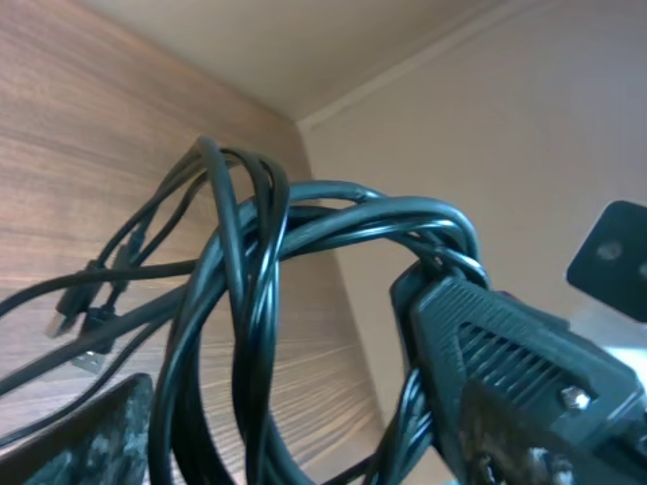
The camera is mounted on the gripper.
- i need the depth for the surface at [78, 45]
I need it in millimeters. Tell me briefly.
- From the viewpoint of this photo, the surface at [78, 45] is 535mm away.
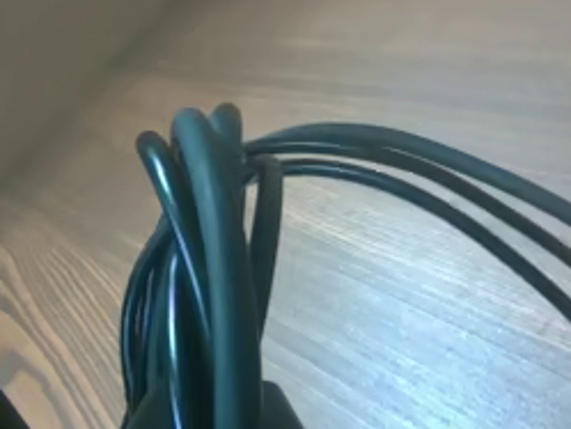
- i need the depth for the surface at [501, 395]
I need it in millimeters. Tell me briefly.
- From the viewpoint of this photo, the surface at [501, 395] is 427mm away.
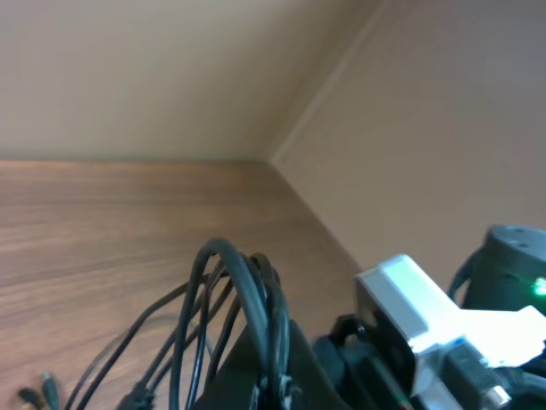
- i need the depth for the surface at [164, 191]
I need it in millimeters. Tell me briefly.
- From the viewpoint of this photo, the surface at [164, 191] is 734mm away.
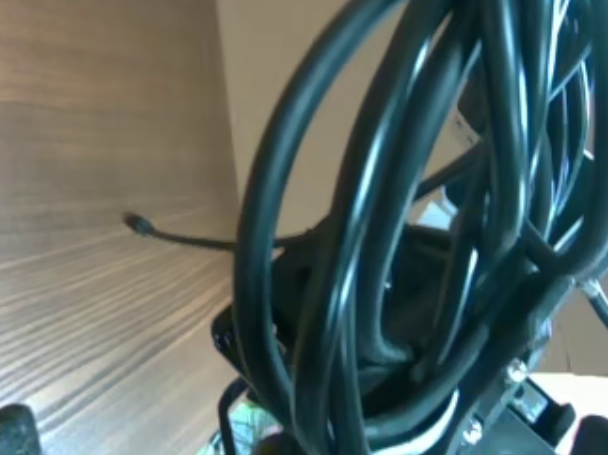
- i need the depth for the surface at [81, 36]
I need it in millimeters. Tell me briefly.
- From the viewpoint of this photo, the surface at [81, 36] is 560mm away.
